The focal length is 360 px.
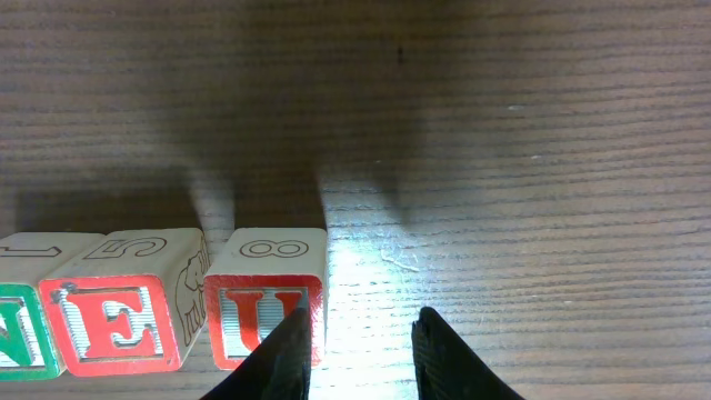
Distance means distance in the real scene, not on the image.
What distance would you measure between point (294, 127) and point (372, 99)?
2.4 cm

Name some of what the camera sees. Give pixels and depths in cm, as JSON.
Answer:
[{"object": "tabletop", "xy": [533, 132], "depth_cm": 11.1}]

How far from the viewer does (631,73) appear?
10.7 cm

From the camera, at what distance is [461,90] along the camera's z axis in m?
0.106

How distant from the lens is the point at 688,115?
11.2 cm

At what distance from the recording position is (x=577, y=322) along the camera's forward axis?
13.5cm

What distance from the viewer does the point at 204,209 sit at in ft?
0.375

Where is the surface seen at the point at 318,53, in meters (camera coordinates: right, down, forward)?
(-0.011, -0.041, 0.101)

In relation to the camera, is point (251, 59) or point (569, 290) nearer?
point (251, 59)

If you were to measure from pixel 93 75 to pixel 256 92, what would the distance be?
45 mm

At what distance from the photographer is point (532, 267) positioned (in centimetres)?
12.7

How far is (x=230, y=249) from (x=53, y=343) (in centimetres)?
5.0

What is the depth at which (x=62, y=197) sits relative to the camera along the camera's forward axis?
0.111 m

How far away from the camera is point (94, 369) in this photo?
0.313 ft

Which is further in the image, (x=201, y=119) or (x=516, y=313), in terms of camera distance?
(x=516, y=313)

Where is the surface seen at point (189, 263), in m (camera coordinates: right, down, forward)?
(-0.049, 0.019, 0.105)

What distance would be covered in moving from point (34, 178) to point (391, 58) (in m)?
0.113

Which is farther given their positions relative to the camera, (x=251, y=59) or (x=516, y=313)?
(x=516, y=313)
